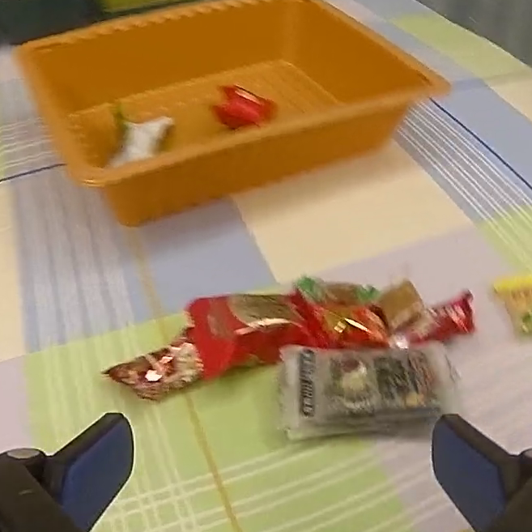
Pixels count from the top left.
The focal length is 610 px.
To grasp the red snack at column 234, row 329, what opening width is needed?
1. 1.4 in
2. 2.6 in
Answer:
1
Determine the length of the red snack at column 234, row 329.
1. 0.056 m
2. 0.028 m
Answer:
1
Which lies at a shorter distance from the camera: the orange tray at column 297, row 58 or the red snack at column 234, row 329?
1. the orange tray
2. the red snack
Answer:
2
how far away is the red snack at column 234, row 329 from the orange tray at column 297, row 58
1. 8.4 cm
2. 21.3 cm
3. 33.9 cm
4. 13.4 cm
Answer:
3
